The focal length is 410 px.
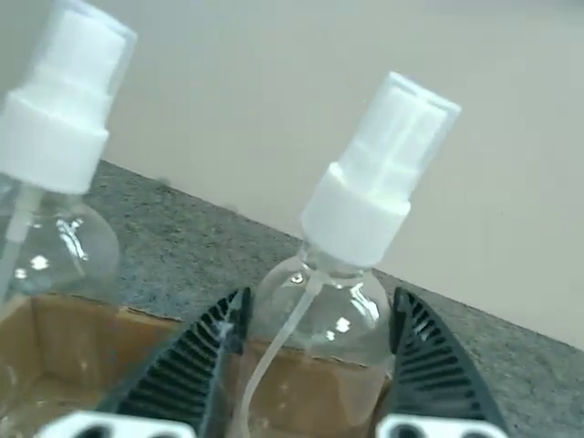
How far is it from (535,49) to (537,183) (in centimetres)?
8.4

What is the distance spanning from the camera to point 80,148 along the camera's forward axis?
9.5cm

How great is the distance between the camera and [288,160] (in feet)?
1.051

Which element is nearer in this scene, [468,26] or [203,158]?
[468,26]

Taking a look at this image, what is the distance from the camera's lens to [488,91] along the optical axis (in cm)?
26.3

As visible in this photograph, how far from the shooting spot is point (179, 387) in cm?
8.6

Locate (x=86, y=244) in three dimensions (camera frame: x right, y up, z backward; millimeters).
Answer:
(-56, -6, -107)

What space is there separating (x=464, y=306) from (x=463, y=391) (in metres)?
0.247

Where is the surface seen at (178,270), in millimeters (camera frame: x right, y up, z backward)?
(-78, -32, -258)

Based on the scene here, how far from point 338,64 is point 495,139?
0.116 metres

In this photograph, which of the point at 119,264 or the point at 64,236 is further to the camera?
the point at 119,264

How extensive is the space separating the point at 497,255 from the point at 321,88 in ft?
0.573

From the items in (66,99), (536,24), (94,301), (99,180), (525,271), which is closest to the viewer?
(66,99)

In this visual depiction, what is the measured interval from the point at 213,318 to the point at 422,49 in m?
0.232

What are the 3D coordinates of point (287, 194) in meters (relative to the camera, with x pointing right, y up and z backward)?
(-0.012, 0.020, -0.331)

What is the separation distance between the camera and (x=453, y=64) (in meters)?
0.264

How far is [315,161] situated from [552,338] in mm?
220

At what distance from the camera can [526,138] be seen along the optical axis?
0.872ft

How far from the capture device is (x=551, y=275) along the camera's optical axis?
290mm

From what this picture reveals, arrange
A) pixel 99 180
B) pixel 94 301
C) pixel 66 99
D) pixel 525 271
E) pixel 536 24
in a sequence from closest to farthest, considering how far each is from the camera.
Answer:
pixel 66 99 < pixel 94 301 < pixel 536 24 < pixel 525 271 < pixel 99 180

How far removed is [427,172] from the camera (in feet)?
0.956

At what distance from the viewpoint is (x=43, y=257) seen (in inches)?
4.02

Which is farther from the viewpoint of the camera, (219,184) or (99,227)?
(219,184)
